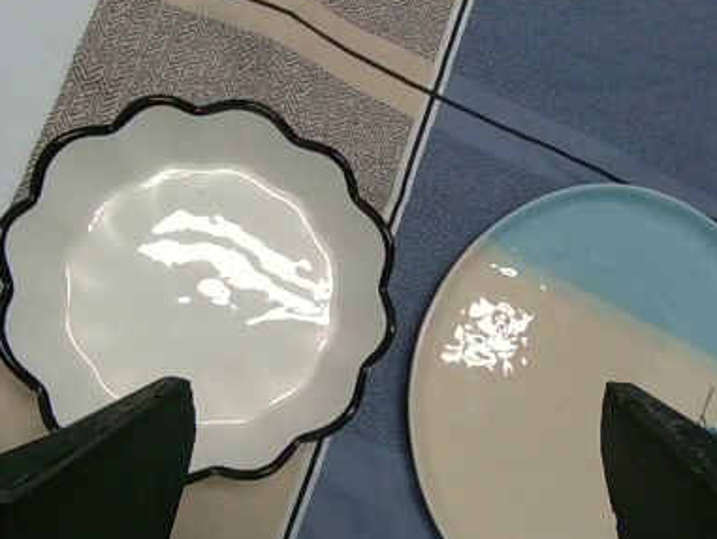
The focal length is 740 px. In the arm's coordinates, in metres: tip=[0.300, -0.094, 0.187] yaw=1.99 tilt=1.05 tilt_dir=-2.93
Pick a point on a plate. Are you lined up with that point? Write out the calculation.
Plate: pixel (605, 283)
Spot straight below the gripper: (276, 402)
Offset right in the picture: about 0.155 m
Offset up in the picture: about 0.057 m
Picture right, in the arm's axes = (cos(yaw), sin(yaw)) = (cos(1.99), sin(1.99)) = (-0.407, 0.913)
Picture up, in the arm's axes = (-sin(yaw), cos(yaw)) = (-0.913, -0.407)
Move = offset right * picture right + offset up * picture up = 0.155 * (-0.407, 0.913) + 0.057 * (-0.913, -0.407) = (-0.115, 0.118) m
Target = tip + move = (0.300, -0.094) + (-0.115, 0.118) = (0.185, 0.024) m
Length of the move = sqrt((-0.115)^2 + 0.118^2) = 0.165 m
Lined up (within 0.02 m)? 0.165 >= 0.02, so no
